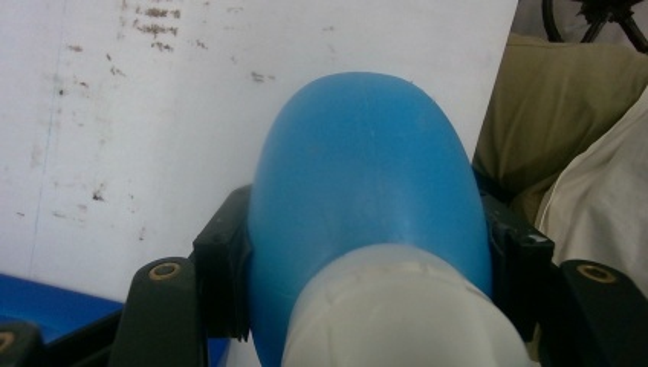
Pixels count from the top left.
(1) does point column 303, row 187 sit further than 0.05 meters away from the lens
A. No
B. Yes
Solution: B. Yes
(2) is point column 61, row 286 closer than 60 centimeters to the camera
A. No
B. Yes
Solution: B. Yes
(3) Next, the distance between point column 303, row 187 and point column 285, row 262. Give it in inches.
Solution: 0.7 inches
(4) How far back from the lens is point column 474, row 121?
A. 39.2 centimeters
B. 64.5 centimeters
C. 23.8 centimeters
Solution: C. 23.8 centimeters
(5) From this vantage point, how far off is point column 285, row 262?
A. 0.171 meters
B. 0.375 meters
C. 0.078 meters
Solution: C. 0.078 meters
